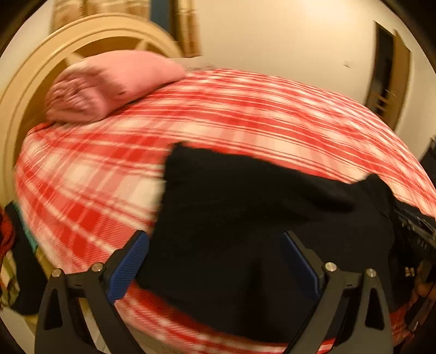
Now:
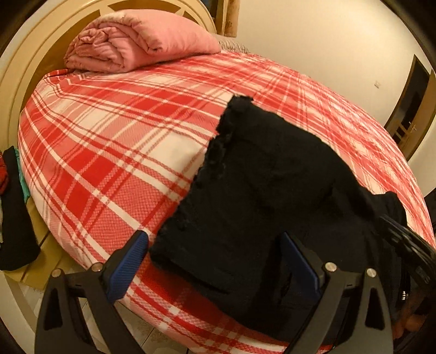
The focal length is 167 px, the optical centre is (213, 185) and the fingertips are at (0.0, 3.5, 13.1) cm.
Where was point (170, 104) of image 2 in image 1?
[140, 148]
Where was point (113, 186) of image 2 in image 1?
[105, 231]
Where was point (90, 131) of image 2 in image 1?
[78, 186]
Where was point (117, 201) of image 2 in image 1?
[111, 242]
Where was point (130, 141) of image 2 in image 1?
[111, 190]
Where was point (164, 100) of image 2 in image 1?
[134, 145]
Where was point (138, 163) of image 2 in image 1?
[121, 208]
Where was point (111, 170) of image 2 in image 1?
[100, 218]
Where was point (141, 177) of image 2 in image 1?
[126, 220]
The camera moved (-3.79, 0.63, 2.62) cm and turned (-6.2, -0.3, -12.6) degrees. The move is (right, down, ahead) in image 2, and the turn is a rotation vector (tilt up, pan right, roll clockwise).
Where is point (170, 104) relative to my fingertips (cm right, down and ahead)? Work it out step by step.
In image 1: (140, 148)
Lens distortion: too large to triangulate
Estimated depth ≈ 22.2 cm
Right of the camera ≈ -6.3 cm
Down from the camera ≈ -12.2 cm
Offset = (right, down, depth) - fingertips = (-6.3, -12.2, 22.2) - (0.0, 3.5, 13.1) = (-6.3, -15.7, 9.1) cm
Between the fingers? no
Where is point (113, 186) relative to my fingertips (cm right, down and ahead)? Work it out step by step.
In image 1: (105, 231)
Lens distortion: too large to triangulate
Estimated depth ≈ 14.3 cm
Right of the camera ≈ -9.8 cm
Down from the camera ≈ 0.1 cm
Offset = (right, down, depth) - fingertips = (-9.8, 0.1, 14.3) - (0.0, 3.5, 13.1) = (-9.8, -3.4, 1.2) cm
Between the fingers? no
